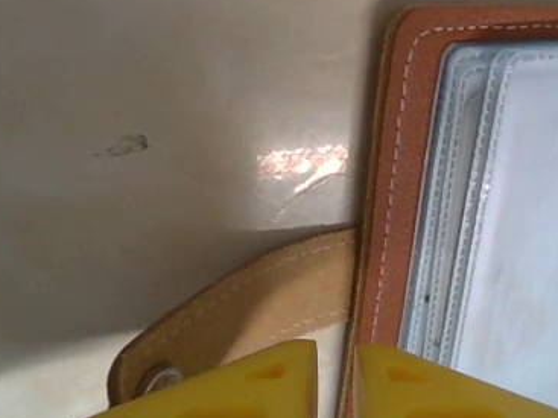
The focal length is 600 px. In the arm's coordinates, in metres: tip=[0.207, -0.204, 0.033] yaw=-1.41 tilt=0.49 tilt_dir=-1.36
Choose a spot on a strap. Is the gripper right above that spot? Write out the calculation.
Strap: at (245, 313)
Spot straight below the gripper: (285, 299)
Offset right in the picture ≈ -0.008 m
Offset up in the picture ≈ -0.001 m
Picture right, in the arm's axes = (cos(yaw), sin(yaw)) = (cos(-1.41), sin(-1.41)) = (0.160, -0.987)
Picture up, in the arm's axes = (-sin(yaw), cos(yaw)) = (0.987, 0.160)
Move = offset right × picture right + offset up × picture up = -0.008 × (0.160, -0.987) + (-0.001) × (0.987, 0.160) = (-0.002, 0.008) m
New position = tip + move = (0.207, -0.204) + (-0.002, 0.008) = (0.205, -0.196) m
Distance to move = √((-0.002)² + 0.008²) = 0.008 m
Lined up (within 0.02 m)? 0.008 < 0.02, so yes
